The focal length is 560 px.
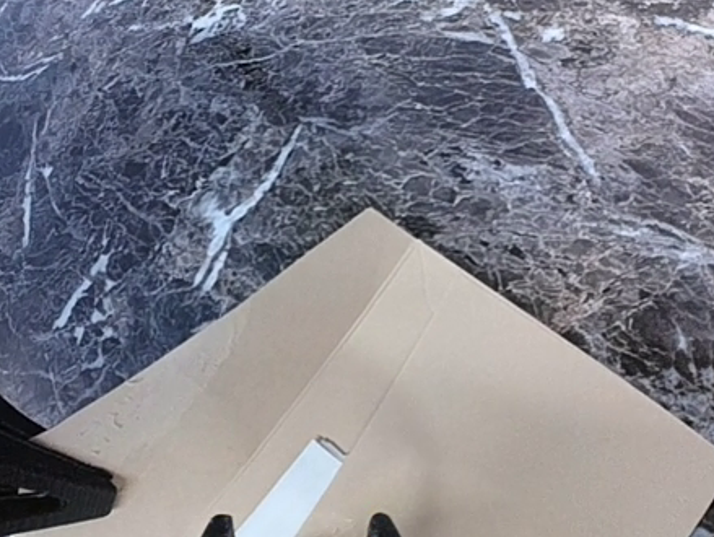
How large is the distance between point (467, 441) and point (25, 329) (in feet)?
0.614

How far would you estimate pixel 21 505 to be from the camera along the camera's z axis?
131 millimetres

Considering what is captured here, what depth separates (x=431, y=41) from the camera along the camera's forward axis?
0.198 m

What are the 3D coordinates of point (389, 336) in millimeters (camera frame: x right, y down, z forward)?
(9, 19, 160)

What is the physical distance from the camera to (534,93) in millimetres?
176

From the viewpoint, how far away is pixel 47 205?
236 millimetres

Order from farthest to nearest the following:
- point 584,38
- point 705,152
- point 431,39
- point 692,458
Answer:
point 431,39 > point 584,38 > point 705,152 > point 692,458

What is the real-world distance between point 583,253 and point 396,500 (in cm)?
8.6

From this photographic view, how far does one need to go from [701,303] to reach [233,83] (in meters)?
0.193

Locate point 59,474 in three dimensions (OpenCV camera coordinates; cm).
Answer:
(-7.9, 5.6, 12.8)

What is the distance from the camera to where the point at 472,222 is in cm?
16.6

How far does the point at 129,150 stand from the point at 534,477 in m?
0.205

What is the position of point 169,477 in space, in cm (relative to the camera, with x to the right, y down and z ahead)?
(-5.6, 6.5, 15.7)

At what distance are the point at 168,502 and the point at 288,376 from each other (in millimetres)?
55

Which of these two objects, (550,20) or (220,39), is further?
(220,39)

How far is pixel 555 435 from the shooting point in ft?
0.446

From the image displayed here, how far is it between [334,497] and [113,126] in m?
0.195

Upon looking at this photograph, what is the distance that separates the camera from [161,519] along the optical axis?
154 mm

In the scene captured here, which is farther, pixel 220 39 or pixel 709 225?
pixel 220 39

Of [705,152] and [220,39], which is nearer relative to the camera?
[705,152]

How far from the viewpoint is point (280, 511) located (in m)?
0.147

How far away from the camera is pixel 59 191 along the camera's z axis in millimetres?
237

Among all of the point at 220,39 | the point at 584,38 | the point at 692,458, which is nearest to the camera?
the point at 692,458
